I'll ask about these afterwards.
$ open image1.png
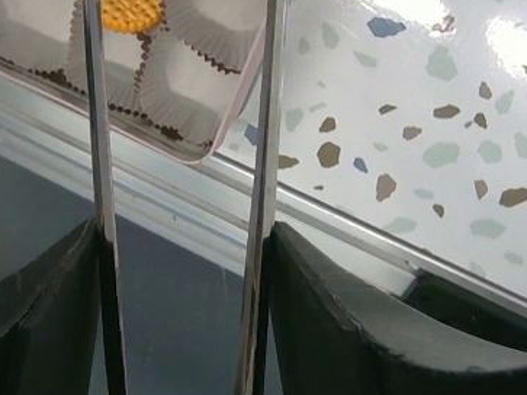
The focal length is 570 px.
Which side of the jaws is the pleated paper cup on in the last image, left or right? left
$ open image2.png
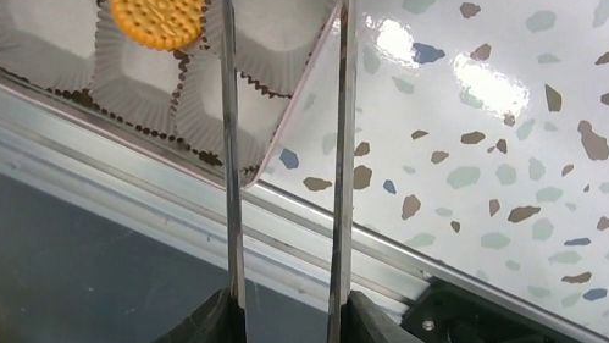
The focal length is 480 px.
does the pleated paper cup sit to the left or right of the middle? left
